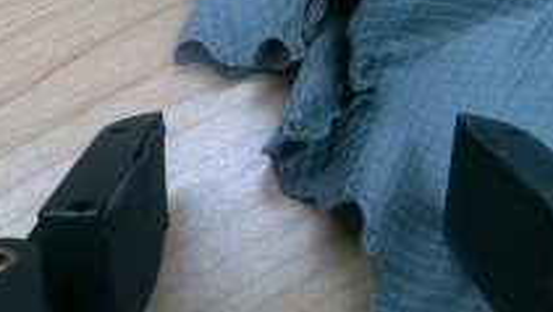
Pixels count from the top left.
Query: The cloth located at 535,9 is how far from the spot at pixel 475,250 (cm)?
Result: 6.5 centimetres.
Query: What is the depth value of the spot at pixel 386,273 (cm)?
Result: 9.7 centimetres.
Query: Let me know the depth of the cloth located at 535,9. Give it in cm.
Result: 12.3 centimetres.
